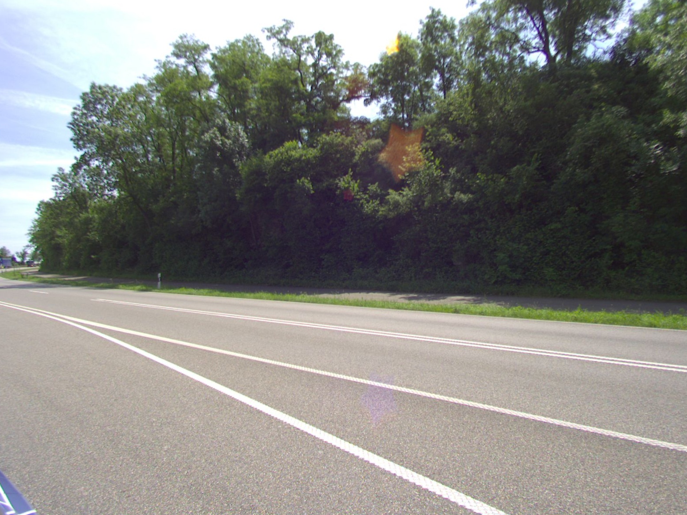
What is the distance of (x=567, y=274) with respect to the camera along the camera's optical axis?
17.8m

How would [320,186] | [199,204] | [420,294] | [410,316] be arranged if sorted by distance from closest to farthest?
[410,316], [420,294], [320,186], [199,204]

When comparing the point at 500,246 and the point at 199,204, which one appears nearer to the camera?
the point at 500,246

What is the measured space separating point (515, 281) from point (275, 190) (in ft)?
51.9

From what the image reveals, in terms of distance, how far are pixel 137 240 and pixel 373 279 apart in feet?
118

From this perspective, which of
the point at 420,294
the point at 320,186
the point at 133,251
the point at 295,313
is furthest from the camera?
the point at 133,251

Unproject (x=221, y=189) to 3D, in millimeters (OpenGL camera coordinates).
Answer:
(-8484, 4592, -30342)

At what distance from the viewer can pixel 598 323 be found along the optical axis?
1015 cm

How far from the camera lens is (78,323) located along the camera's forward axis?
453 inches

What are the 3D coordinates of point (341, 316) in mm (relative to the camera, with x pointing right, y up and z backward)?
(-46, -1561, -11915)

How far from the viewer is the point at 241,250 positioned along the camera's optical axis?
33076 millimetres

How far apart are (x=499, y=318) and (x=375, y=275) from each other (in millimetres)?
13332

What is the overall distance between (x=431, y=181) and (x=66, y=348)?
1750 cm

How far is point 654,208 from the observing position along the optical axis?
1678 centimetres

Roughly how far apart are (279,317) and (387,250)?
50.7 feet

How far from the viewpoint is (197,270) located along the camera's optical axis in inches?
1436

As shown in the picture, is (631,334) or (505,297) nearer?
(631,334)

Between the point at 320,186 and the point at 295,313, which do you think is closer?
the point at 295,313

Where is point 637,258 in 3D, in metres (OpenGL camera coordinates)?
(10.83, -0.05, -16.32)

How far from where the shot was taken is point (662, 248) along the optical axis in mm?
16313

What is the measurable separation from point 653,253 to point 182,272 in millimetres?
33505

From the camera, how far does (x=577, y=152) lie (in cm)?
1762

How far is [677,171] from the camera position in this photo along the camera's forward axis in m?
15.2
